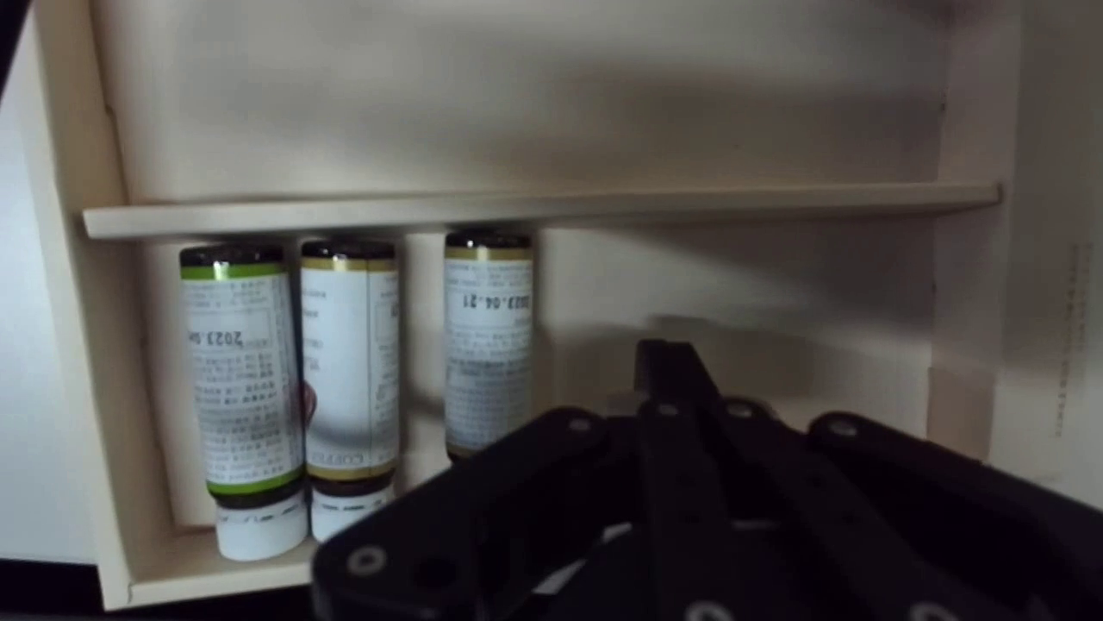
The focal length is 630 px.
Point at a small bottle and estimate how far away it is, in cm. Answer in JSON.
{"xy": [488, 255], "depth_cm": 16.4}
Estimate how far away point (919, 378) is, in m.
0.219
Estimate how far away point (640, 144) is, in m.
0.187
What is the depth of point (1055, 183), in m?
0.186
